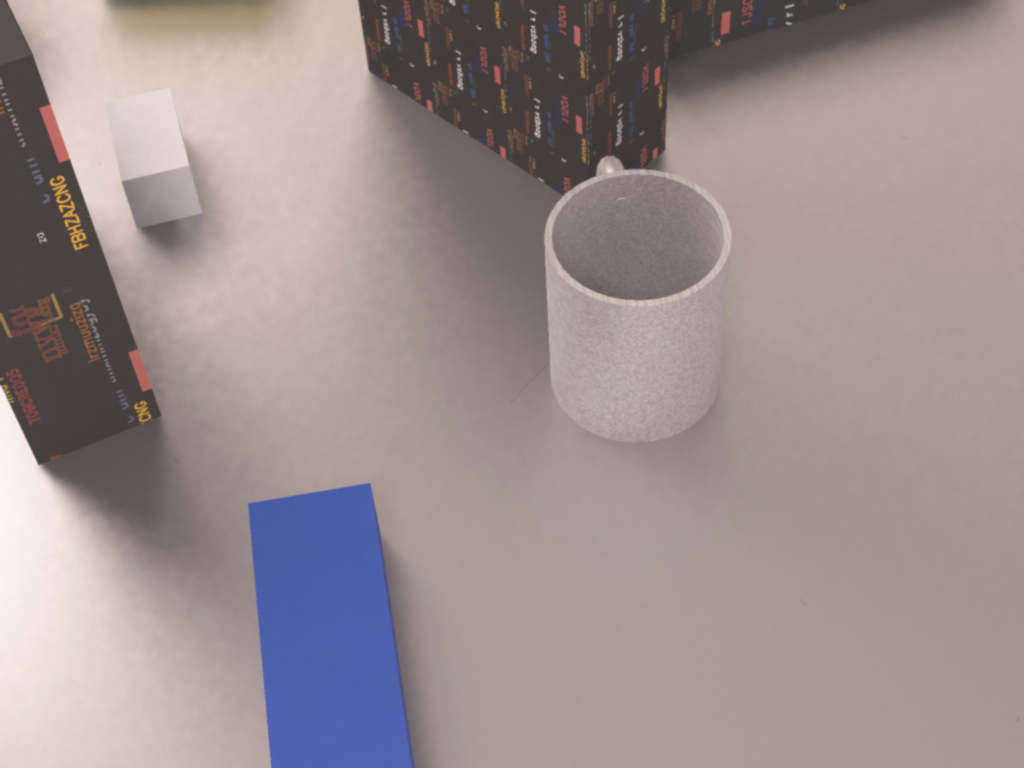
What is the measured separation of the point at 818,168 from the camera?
0.83m

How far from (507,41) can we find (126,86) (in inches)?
9.29

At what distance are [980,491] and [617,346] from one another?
17.0 cm

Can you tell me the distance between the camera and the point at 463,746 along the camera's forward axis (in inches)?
25.29

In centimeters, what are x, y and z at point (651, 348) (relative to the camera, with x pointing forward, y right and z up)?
(67.7, 5.7, 1.5)

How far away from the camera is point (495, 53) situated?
31.02 inches

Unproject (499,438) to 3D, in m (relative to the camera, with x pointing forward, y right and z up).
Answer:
(0.733, -0.006, -0.024)

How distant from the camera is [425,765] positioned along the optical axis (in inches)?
25.13

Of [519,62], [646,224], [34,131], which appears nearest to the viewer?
[34,131]

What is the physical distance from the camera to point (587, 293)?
2.169ft

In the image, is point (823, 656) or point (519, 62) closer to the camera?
point (823, 656)

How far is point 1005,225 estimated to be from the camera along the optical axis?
797mm

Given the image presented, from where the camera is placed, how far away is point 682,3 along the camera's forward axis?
0.85 meters

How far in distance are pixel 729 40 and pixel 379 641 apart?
418 millimetres

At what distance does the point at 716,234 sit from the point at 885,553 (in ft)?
0.49

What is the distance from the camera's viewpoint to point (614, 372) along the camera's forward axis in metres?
0.69

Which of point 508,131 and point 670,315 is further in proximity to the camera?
point 508,131

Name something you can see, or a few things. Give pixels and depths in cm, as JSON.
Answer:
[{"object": "block", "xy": [152, 158], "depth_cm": 80.6}]
